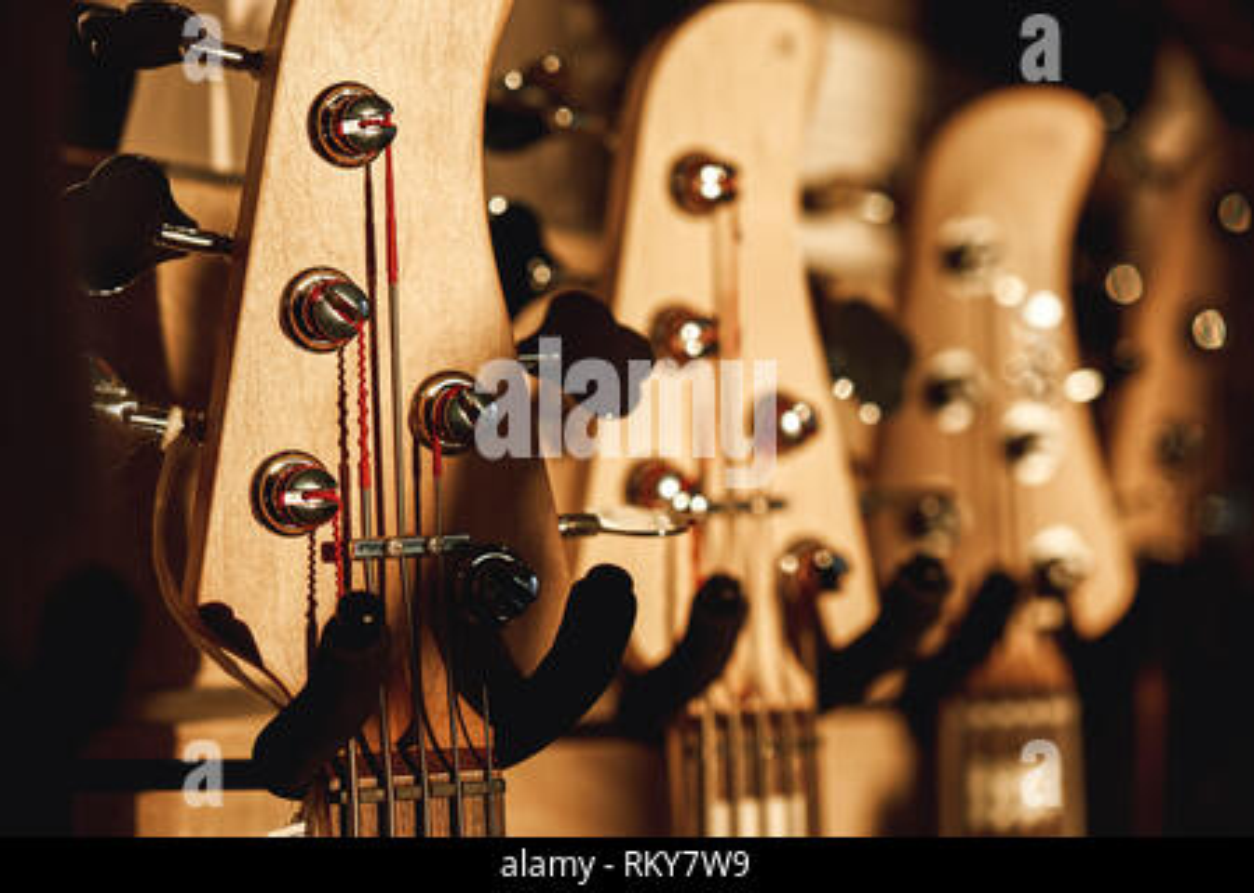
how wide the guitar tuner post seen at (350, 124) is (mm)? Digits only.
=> 20
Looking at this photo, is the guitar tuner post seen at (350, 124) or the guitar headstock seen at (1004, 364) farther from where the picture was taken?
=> guitar headstock
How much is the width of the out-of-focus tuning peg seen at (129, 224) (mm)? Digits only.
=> 31
